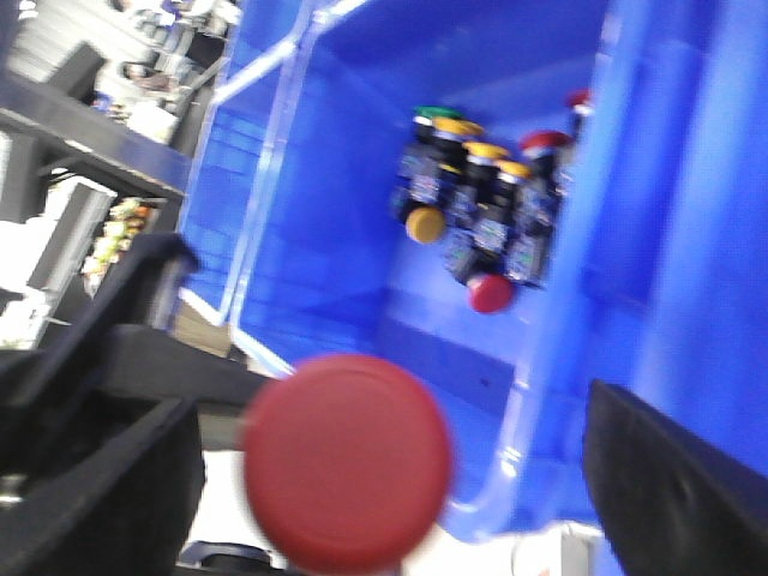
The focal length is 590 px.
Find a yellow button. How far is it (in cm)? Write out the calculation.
Location: (425, 225)
Edge pixels: (425, 207), (425, 243)
Span in pixels = 243 - 207 = 36 px
Actual span ≈ 3.7 cm
Distance from the camera = focal length * actual span / span in pixels = 590 * 3.7 / 36 = 60.6 cm
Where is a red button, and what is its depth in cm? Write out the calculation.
Location: (348, 447)
Edge pixels: (245, 465), (450, 465)
Span in pixels = 450 - 245 = 205 px
Actual span ≈ 3.5 cm
Distance from the camera = focal length * actual span / span in pixels = 590 * 3.5 / 205 = 10.1 cm
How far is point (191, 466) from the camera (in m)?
0.110
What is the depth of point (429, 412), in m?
0.105
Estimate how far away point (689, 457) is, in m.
0.085
